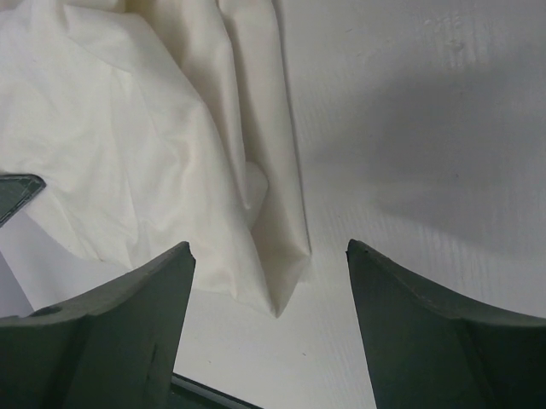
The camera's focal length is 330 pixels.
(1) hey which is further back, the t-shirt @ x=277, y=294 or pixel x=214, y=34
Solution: the t-shirt @ x=277, y=294
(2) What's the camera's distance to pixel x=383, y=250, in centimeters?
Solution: ~17.2 centimeters
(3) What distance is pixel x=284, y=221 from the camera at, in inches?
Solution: ~8.0 inches
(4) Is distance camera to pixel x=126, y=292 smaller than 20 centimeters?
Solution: yep
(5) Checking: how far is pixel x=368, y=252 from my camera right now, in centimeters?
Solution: ~12.6 centimeters
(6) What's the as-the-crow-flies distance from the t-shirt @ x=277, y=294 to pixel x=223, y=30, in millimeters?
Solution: ~147 millimeters
